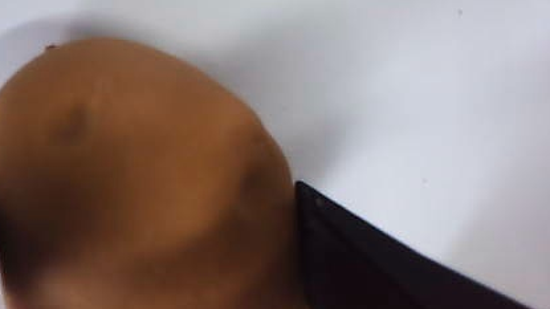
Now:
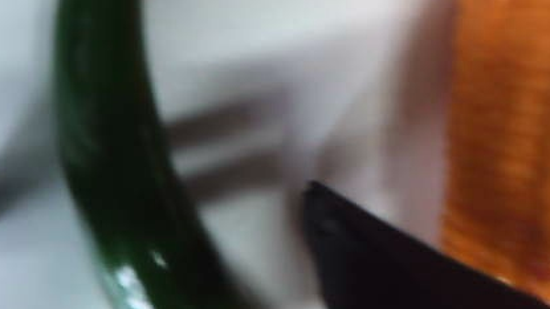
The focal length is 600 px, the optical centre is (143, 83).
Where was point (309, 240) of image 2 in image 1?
on the gripper
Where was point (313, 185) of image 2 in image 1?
on the gripper
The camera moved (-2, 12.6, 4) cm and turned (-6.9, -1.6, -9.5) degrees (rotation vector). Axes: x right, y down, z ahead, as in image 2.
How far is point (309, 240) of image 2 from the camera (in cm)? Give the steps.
Same point in image 1: it moves with the camera, so can't triangulate
Estimated depth ~ 12.9 cm
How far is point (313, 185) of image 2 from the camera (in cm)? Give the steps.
Same point in image 1: it moves with the camera, so can't triangulate
Estimated depth ~ 12.7 cm
